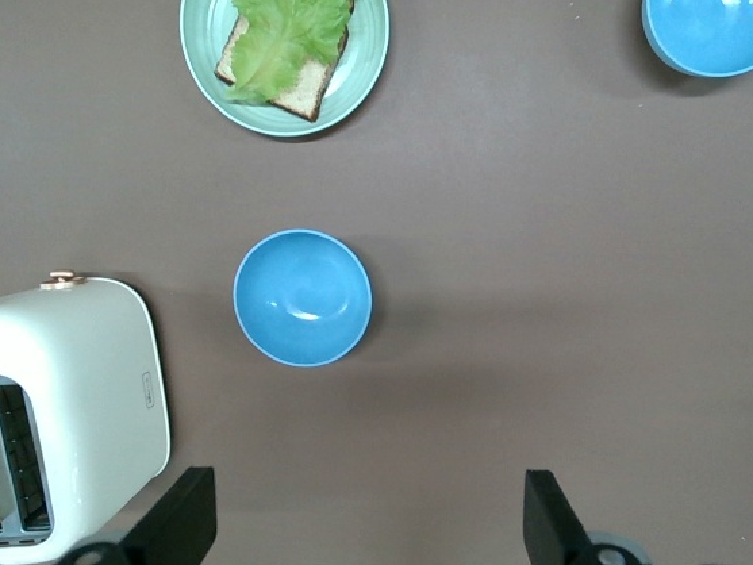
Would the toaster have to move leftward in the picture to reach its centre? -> no
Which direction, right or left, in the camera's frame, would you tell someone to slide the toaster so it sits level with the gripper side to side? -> right
